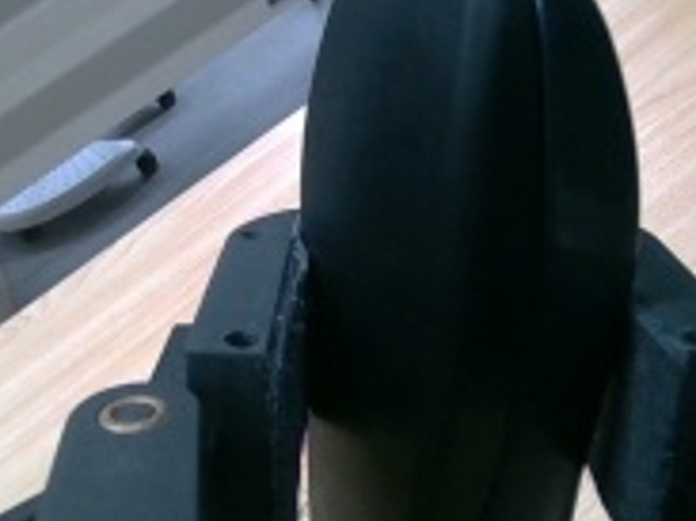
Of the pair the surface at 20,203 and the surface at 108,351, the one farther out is the surface at 20,203.
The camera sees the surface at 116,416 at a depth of 7.3 centimetres.
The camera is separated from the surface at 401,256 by 8.2 centimetres.
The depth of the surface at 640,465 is 8.1 centimetres.
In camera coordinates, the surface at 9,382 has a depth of 51.1 centimetres.
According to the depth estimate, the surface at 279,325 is 8.4 centimetres from the camera.
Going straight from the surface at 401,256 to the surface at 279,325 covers 1.4 centimetres.
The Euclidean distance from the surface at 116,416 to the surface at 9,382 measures 48.1 centimetres.
